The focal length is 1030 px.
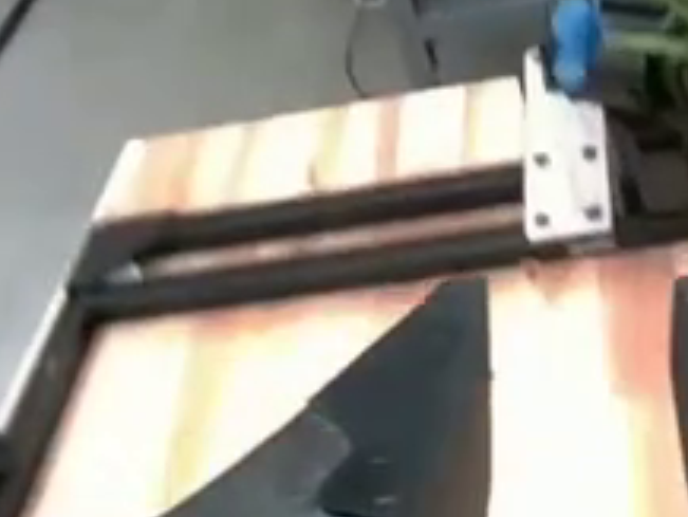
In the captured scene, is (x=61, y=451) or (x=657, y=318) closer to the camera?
(x=657, y=318)

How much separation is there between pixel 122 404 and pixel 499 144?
28.2 centimetres

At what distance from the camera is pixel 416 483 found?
6.5cm

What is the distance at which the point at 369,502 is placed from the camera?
0.209 ft

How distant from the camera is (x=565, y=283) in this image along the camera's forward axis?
57.4cm

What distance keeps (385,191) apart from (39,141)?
79.87 inches

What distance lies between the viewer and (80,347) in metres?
0.661

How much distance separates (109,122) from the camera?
2492 millimetres

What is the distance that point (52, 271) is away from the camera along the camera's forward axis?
2.144m

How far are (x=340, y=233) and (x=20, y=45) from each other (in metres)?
2.495

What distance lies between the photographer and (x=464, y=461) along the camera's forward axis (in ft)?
0.269

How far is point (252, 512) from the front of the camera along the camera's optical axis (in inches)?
2.50

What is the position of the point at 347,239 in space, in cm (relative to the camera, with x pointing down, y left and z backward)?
(-1.3, -0.4, -65.0)

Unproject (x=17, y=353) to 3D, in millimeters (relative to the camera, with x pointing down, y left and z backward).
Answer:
(167, 587, -2005)

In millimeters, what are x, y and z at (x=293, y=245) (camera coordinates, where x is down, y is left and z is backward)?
(-9, 30, -665)

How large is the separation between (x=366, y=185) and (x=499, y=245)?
0.369ft

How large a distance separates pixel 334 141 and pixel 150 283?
16.5 centimetres

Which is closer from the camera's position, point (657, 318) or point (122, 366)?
point (657, 318)

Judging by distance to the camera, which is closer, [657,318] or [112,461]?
[657,318]

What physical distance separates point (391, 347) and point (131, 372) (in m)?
0.567

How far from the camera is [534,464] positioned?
50.1cm
